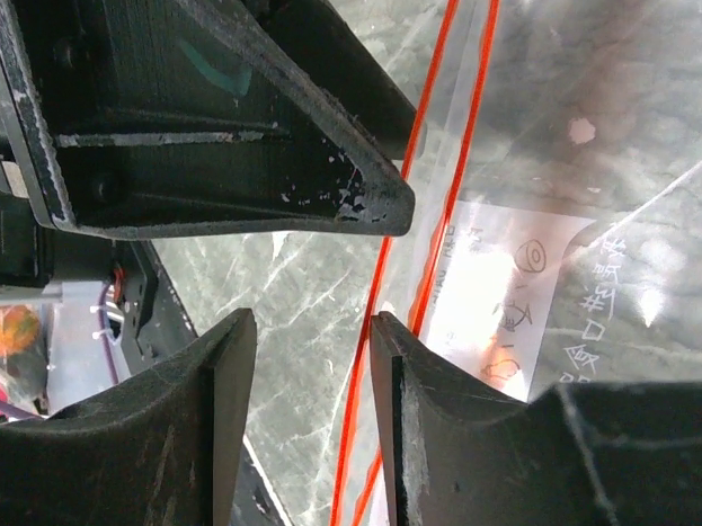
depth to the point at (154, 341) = 406 mm.
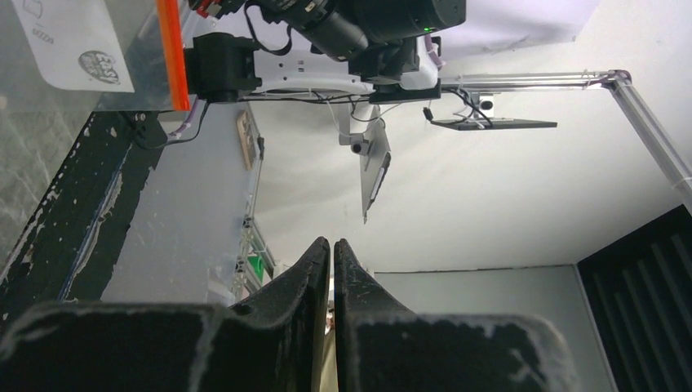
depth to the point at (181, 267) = 570 mm.
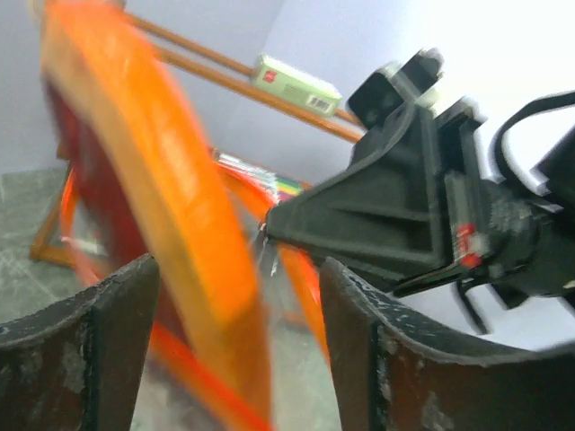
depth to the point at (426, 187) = 194 mm.
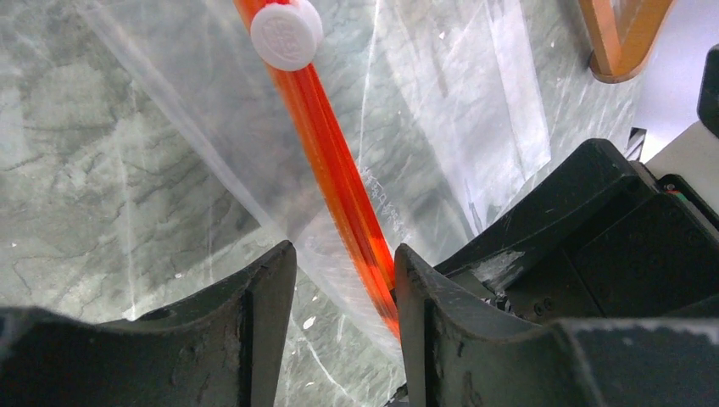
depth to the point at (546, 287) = 175 mm.
